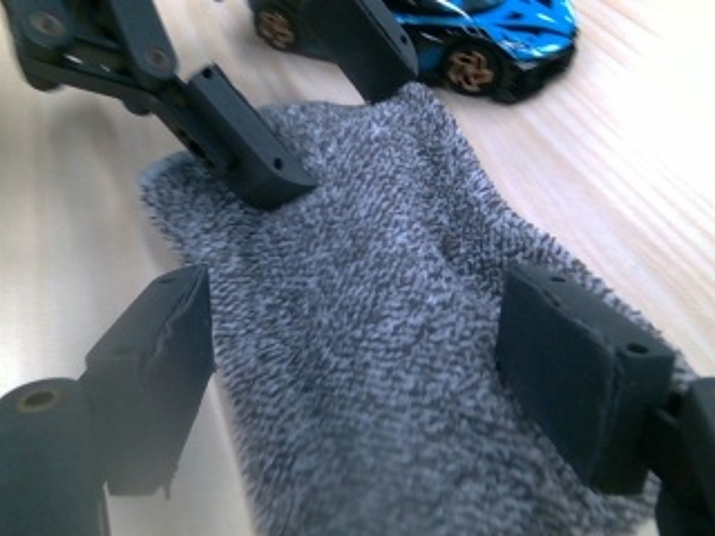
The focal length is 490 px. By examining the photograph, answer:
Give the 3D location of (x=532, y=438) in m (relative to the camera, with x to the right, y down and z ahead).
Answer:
(0.030, 0.030, 0.088)

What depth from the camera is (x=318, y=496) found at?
0.084 metres

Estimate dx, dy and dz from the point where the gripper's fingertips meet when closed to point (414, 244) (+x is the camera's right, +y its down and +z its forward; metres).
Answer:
(0.015, -0.012, 0.004)

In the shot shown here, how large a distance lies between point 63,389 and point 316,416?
0.047 metres

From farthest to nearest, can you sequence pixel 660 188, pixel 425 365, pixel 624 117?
pixel 624 117
pixel 660 188
pixel 425 365

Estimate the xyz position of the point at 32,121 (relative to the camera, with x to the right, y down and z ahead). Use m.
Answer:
(-0.148, -0.067, 0.207)

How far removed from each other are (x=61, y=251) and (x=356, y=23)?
5.04 inches

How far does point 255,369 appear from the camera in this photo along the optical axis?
100 millimetres

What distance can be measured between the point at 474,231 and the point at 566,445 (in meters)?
0.058

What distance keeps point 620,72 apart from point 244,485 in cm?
21.0

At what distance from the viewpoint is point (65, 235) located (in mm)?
168

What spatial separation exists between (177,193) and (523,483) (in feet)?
0.368

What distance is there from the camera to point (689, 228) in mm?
161

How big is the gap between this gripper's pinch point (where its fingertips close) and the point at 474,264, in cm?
2.9

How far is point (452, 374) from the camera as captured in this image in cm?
9.4

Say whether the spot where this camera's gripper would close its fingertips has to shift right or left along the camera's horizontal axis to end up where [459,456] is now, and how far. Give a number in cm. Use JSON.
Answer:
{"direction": "right", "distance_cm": 1.9}

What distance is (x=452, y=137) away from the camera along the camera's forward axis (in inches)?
5.90

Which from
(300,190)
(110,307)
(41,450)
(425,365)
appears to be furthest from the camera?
(110,307)

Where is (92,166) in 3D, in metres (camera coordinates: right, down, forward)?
(-0.108, -0.041, 0.188)

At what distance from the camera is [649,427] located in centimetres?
6.6

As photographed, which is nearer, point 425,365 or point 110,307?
point 425,365

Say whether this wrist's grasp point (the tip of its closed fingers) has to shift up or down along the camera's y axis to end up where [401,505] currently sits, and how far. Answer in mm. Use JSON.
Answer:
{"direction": "down", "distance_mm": 33}

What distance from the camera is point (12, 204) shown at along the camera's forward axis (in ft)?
0.583

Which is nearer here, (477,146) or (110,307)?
(110,307)

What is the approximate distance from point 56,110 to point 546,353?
22.9 cm

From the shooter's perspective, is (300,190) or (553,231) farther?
(553,231)

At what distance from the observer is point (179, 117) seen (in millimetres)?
120
